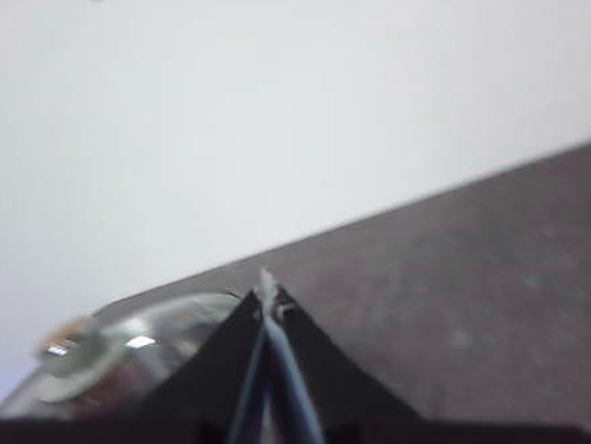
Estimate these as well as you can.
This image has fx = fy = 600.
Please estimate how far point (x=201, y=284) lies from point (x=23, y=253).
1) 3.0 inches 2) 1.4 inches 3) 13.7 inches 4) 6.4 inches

3

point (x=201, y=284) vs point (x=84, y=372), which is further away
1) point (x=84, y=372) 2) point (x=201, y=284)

2

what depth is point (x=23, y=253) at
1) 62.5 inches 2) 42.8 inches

2

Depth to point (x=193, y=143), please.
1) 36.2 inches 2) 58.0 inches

1

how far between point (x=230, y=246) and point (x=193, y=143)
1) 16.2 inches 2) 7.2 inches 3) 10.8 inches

2

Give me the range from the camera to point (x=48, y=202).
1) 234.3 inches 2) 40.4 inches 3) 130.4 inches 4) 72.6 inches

2

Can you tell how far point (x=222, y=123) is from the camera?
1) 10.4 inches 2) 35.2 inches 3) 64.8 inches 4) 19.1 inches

2

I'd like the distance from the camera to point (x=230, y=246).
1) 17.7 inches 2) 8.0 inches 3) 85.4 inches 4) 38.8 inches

4

